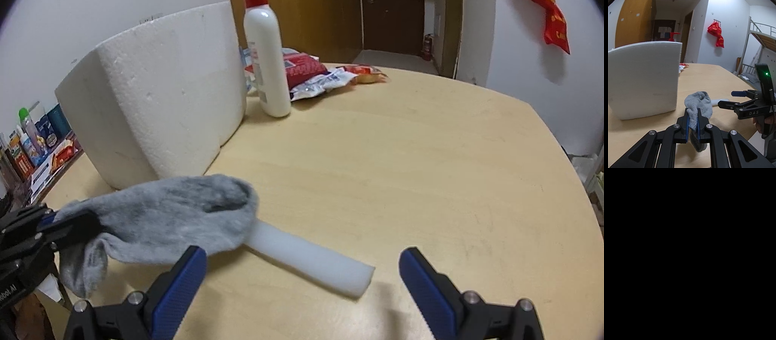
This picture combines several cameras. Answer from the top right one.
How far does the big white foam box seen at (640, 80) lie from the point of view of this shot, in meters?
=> 0.114 meters.
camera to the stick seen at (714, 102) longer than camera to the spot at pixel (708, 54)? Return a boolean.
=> False
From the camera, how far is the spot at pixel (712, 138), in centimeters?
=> 5.9 centimeters.
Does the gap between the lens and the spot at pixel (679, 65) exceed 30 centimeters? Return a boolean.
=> True
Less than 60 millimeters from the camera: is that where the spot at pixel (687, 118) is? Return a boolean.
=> False
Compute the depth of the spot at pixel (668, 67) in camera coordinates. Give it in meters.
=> 0.130 meters.
